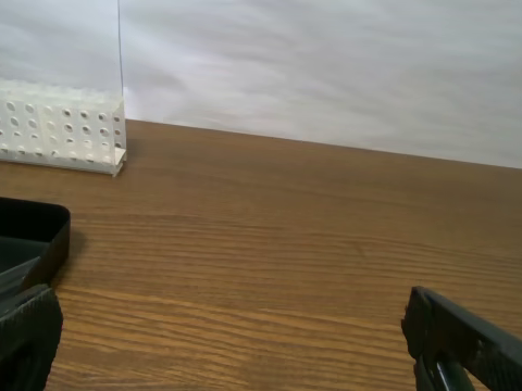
**Question:** Would you say the tray at 48,222 is less than 0.2 m from the gripper's fingertips?
**Answer:** no

